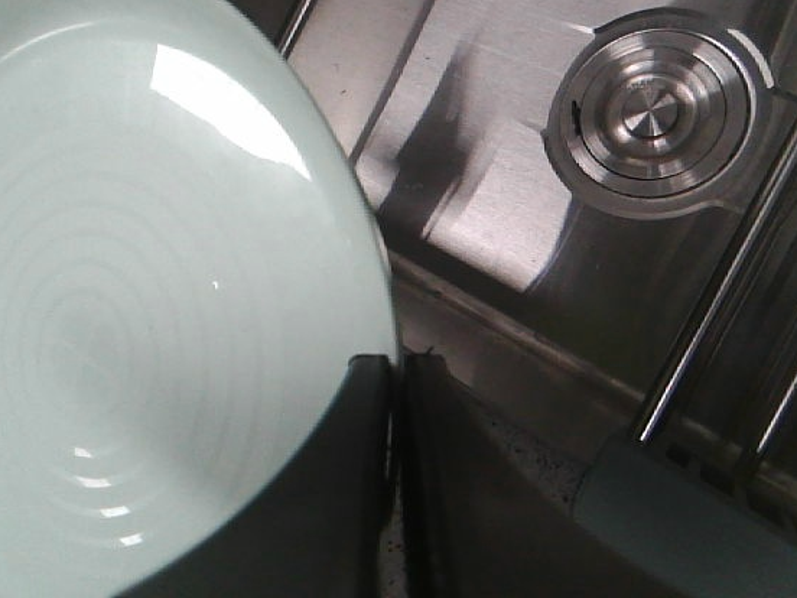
For the drain, the width is one hundred eleven millimetres.
In this photo, of the drain and the plate, the one closer to the camera is the plate.
